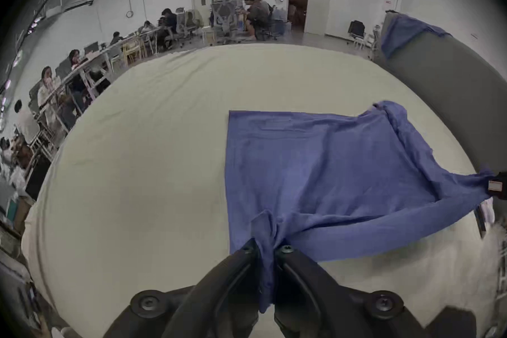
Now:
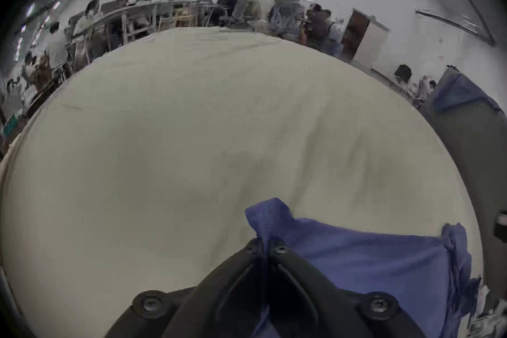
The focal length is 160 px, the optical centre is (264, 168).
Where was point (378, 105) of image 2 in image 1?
[318, 72]
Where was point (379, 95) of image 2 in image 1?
[322, 62]
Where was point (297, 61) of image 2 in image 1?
[241, 63]
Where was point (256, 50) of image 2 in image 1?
[207, 65]
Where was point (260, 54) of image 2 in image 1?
[210, 68]
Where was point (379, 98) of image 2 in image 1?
[321, 66]
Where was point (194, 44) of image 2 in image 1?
[156, 78]
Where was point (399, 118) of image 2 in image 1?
[342, 76]
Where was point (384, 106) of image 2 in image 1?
[325, 71]
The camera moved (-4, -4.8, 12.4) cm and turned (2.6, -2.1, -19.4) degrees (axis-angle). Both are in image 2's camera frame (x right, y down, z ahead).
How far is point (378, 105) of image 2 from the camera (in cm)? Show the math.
In image 1: (318, 72)
Lens distortion: too large to triangulate
Depth by eye ≈ 43.7 cm
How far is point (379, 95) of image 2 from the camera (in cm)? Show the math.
In image 1: (322, 62)
Lens distortion: too large to triangulate
Depth by eye ≈ 54.4 cm
